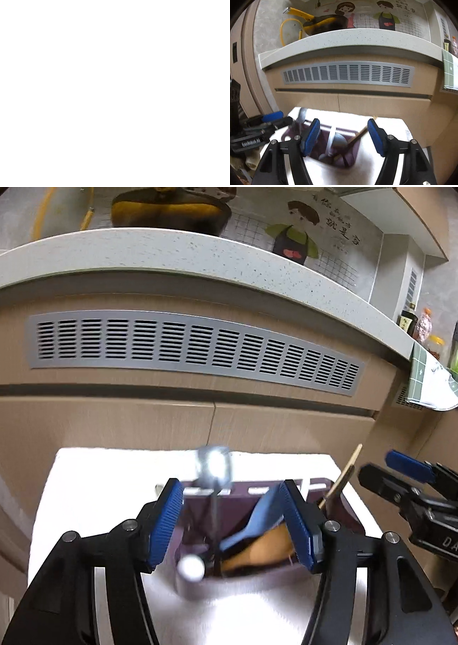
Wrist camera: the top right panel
When you look at this picture and think about how far things are from the camera, which would you say is nearer, the grey vent grille near (348, 73) or the metal spoon near (339, 141)?
=> the metal spoon
Measured from the camera, is the purple utensil holder near (355, 151) farther than the white utensil near (331, 135)? (Y/N)
=> N
I'd like the distance from the camera to the chopsticks near (359, 134). Round it.
=> 6 inches
please estimate depth for the spot at (272, 59)
Round it.
=> 12 inches
Report the depth value at the spot at (380, 90). Round it.
=> 12 inches
Quick one: depth of the spot at (302, 87)? Round it.
=> 15 inches
How far away from the viewer does the spot at (323, 97) sit? Round it.
=> 15 inches
